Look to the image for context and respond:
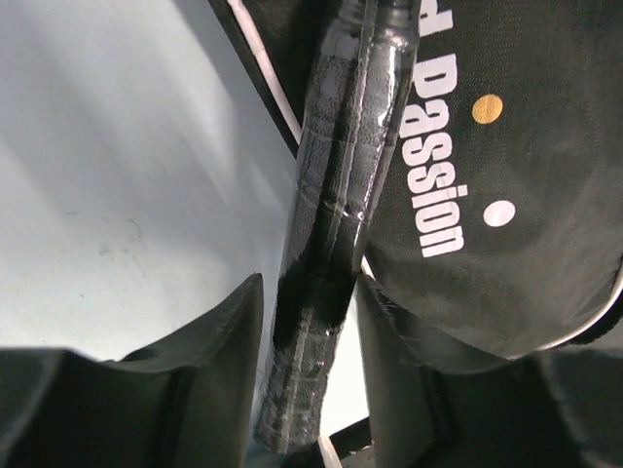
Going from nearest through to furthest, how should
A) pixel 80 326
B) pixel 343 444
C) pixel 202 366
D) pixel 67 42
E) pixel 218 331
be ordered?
pixel 202 366 → pixel 218 331 → pixel 67 42 → pixel 80 326 → pixel 343 444

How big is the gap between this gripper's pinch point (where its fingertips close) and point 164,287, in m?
0.058

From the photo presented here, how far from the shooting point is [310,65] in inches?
3.97

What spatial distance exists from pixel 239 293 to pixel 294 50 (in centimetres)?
7.2

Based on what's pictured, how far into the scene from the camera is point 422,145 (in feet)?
0.382

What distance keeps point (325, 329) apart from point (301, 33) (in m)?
0.087

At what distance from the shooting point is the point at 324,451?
0.666 feet

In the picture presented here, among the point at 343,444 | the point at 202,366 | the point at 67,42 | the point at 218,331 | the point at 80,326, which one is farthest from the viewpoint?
the point at 343,444

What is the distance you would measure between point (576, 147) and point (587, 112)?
11mm

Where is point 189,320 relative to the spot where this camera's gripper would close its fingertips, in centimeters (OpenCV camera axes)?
(-5.1, 1.7, 1.1)

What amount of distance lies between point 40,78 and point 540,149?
0.514 ft

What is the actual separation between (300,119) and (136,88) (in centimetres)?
5.6

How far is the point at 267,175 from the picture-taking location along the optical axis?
14.3cm

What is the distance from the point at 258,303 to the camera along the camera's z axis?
12.3 cm

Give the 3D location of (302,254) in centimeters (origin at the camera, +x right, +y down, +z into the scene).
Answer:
(-0.4, 0.5, 11.3)

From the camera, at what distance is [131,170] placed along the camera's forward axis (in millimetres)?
130

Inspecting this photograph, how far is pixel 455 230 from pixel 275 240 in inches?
2.70

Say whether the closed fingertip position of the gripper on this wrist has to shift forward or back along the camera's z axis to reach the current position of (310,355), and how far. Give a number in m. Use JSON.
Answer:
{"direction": "back", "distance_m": 0.020}

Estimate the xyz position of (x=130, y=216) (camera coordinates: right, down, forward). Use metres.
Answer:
(-0.066, -0.007, 0.137)

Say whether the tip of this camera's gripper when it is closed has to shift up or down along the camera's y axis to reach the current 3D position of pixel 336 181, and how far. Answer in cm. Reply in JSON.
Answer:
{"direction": "up", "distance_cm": 3.2}

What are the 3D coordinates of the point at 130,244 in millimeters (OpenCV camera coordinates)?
(-68, 3, 141)

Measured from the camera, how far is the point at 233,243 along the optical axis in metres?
0.151

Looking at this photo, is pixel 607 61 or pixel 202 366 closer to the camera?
pixel 202 366

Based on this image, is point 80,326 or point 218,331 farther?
point 80,326

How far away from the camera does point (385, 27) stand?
8.6 cm

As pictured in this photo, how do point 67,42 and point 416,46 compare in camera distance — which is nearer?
point 416,46

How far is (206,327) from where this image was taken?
0.093m
